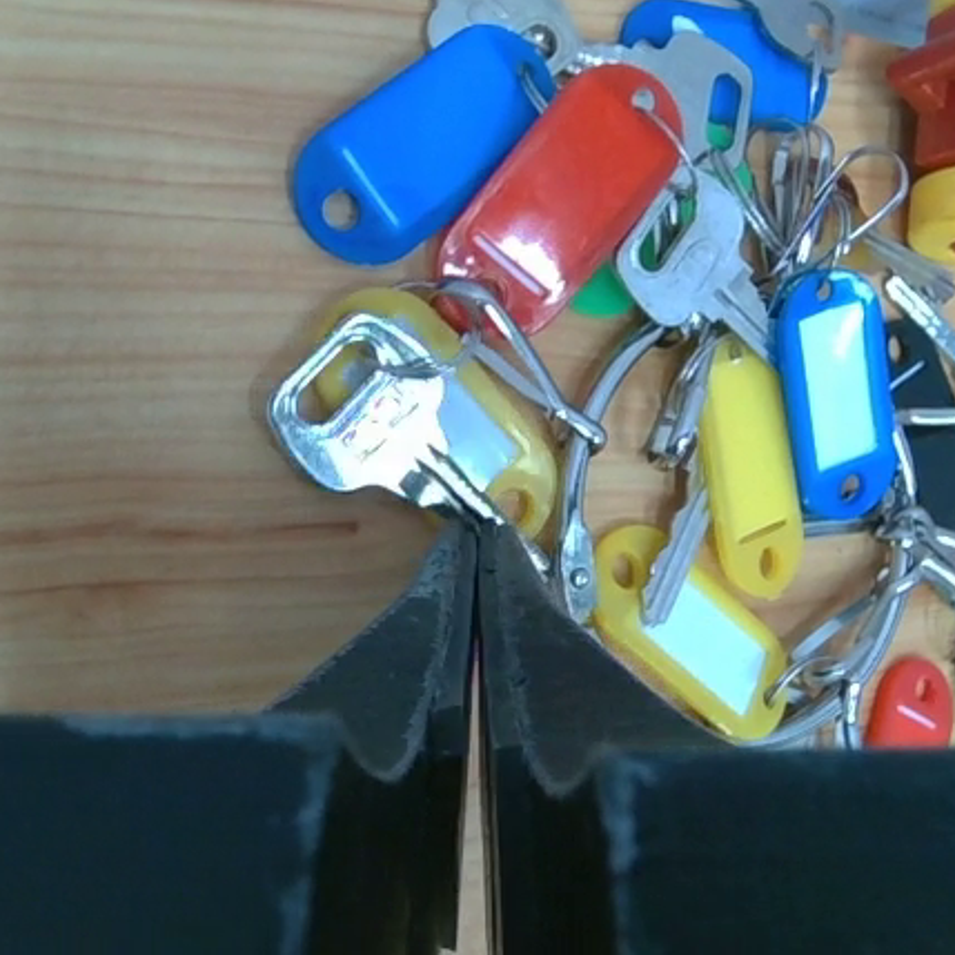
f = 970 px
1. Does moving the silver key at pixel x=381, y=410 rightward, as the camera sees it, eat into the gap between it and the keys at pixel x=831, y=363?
yes
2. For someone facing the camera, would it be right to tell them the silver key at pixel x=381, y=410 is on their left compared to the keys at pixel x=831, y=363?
no
